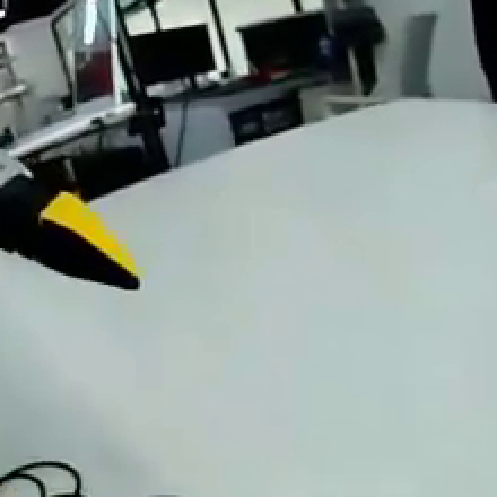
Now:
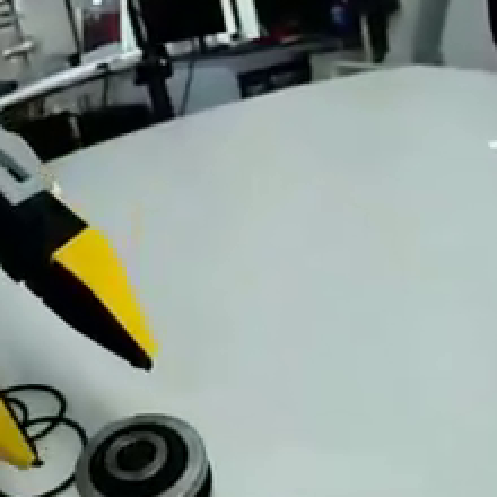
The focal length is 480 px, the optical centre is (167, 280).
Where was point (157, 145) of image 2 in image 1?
[154, 193]
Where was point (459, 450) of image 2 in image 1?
out of view
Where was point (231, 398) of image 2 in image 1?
[237, 474]
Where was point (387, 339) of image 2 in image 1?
[381, 410]
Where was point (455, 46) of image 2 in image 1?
[442, 76]
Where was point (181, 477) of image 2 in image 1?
out of view
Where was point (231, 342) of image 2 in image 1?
[235, 418]
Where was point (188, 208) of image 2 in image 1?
[188, 274]
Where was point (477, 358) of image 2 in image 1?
[467, 424]
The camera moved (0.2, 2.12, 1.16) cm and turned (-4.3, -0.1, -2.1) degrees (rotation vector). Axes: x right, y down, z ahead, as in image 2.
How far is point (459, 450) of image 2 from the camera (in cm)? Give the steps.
Match in image 1: out of view, so can't triangulate
Depth ≈ 12.5 cm
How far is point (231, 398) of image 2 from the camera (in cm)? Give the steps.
Match in image 1: (237, 474)
Lens distortion: too large to triangulate
Depth ≈ 17.3 cm
